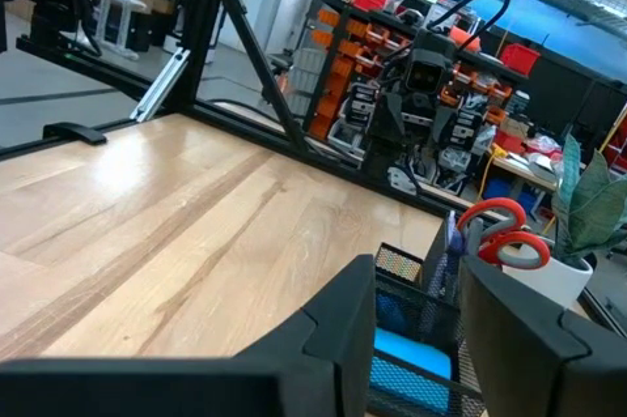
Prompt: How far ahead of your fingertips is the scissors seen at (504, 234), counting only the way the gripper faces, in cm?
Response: The scissors seen at (504, 234) are 21.2 centimetres ahead.

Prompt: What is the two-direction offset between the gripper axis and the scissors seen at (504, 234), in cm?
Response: The gripper should go 9.5 centimetres right and 9.0 centimetres down.

